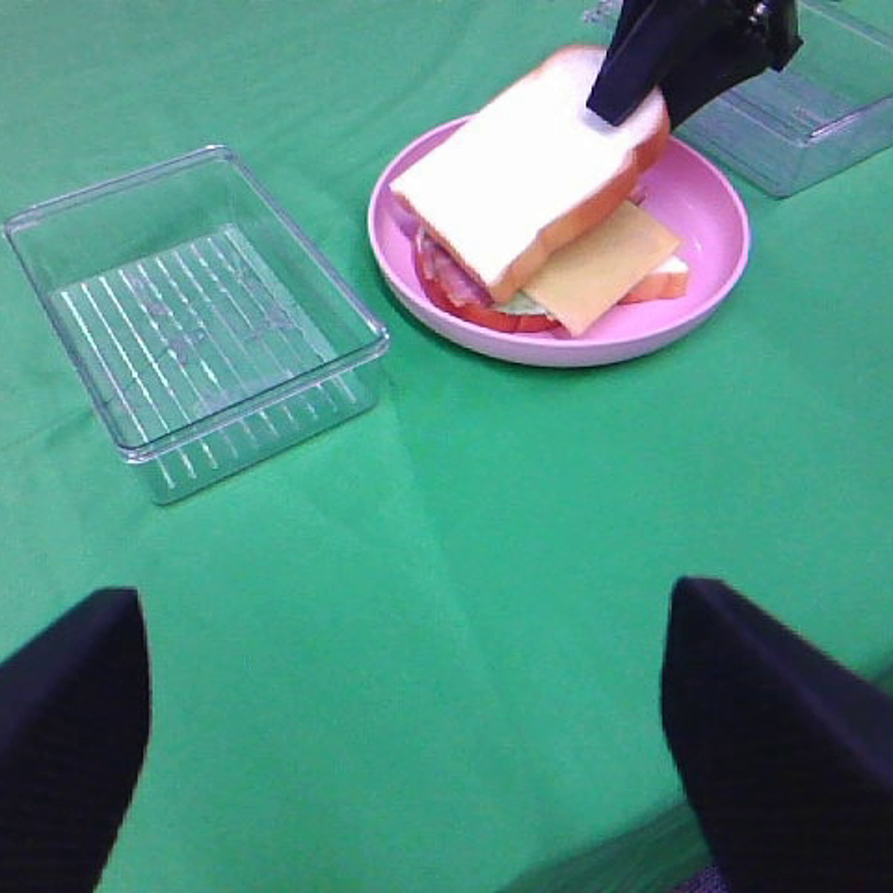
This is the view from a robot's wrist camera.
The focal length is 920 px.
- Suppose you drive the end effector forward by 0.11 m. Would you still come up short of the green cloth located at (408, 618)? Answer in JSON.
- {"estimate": true}
